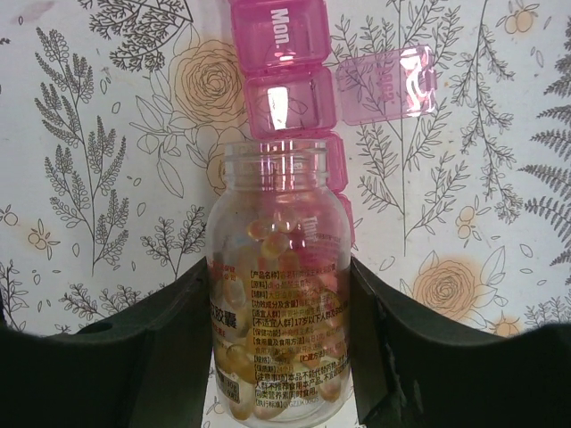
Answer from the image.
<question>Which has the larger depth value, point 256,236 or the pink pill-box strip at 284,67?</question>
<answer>Looks like the pink pill-box strip at 284,67.</answer>
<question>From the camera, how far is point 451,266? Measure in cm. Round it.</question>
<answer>Estimated at 20 centimeters.</answer>
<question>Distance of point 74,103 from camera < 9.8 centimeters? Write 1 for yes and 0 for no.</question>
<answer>0</answer>
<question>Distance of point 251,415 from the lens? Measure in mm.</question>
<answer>Roughly 110 millimeters.</answer>
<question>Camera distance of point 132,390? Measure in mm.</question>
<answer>Estimated at 63 millimeters.</answer>
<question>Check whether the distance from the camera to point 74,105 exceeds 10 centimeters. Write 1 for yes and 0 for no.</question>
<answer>1</answer>
